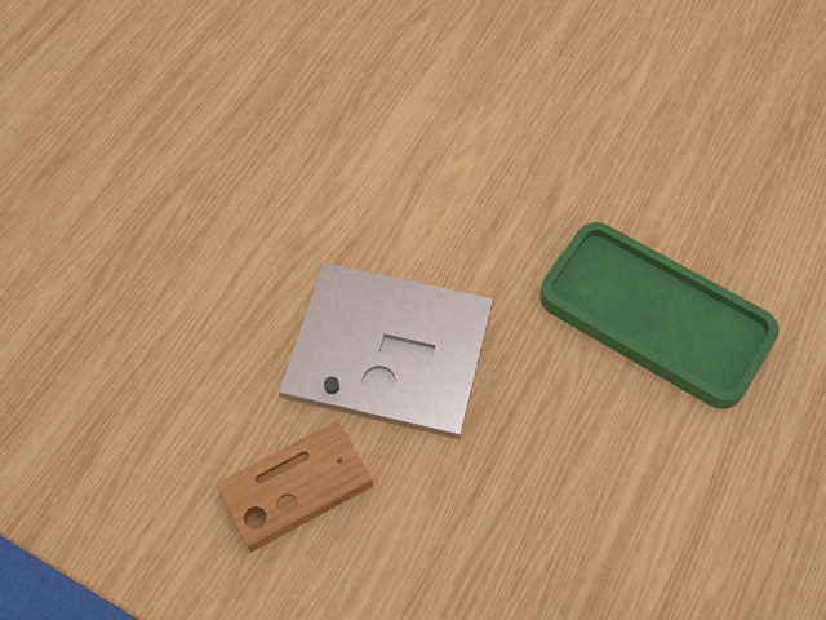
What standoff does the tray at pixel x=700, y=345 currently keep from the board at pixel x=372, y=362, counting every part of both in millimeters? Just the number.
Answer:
39
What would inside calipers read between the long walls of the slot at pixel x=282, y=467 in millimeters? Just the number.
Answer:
7
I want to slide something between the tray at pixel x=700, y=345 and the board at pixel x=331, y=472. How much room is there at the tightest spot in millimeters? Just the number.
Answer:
191
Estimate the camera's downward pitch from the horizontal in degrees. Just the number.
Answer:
62
